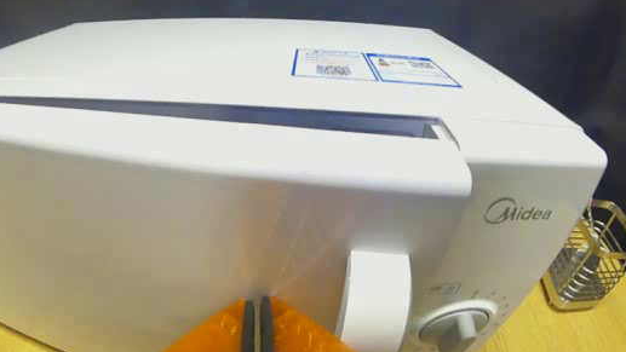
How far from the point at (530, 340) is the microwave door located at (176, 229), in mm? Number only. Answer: 342
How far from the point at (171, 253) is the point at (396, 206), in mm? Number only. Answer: 82
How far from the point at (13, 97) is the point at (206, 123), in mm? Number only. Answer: 100
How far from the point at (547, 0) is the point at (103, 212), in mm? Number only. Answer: 647
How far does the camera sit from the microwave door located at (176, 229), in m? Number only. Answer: 0.129
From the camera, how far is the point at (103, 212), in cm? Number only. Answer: 12.9
